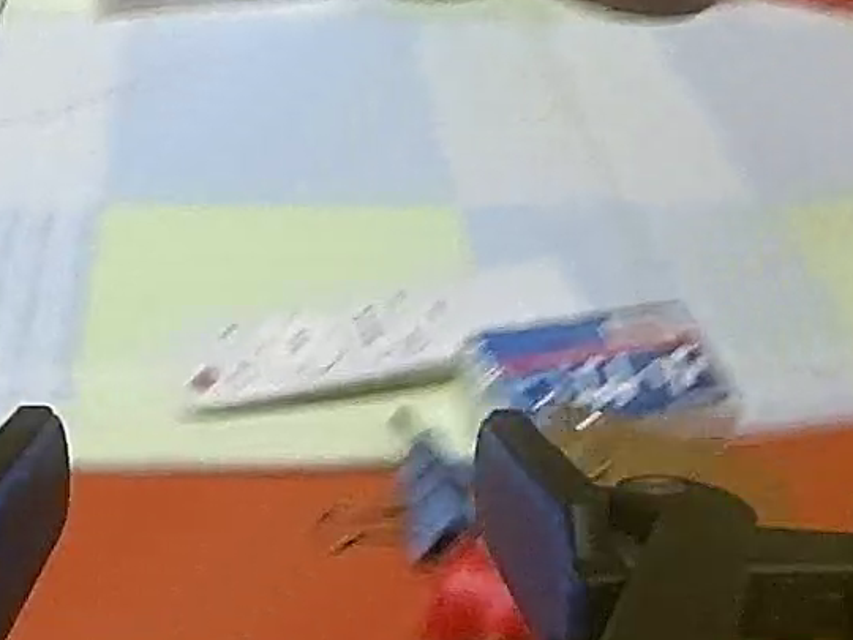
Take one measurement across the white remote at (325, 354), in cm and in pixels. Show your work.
True size ≈ 14.0 cm
Opposite edges: (188, 383), (580, 302)
Size in pixels = sqrt((580 - 188)^2 + (383 - 302)^2) = 400 px
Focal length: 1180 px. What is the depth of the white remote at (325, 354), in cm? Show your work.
Depth = focal length * true size / size in pixels = 1180 * 14.0 / 400 = 41.3 cm
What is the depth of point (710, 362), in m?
0.365
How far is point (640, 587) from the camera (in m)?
0.085
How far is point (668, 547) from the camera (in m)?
0.092
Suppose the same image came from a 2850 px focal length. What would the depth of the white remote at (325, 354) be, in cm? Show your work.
Depth = focal length * true size / size in pixels = 2850 * 14.0 / 400 = 99.8 cm
